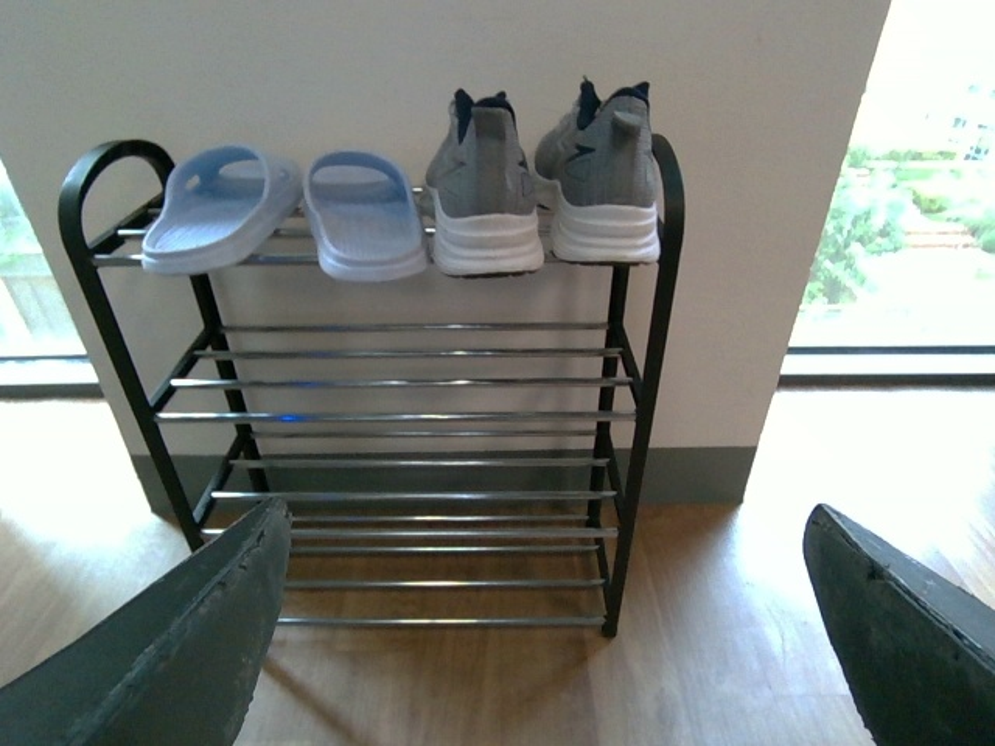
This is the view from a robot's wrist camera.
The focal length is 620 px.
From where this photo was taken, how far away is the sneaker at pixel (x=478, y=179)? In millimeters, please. about 464mm
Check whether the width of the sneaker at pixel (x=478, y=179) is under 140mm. yes
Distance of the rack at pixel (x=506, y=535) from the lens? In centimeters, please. about 81.1cm
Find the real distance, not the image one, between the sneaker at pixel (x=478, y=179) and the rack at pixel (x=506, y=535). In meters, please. about 0.496m
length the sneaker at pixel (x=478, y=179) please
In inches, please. about 5.1in
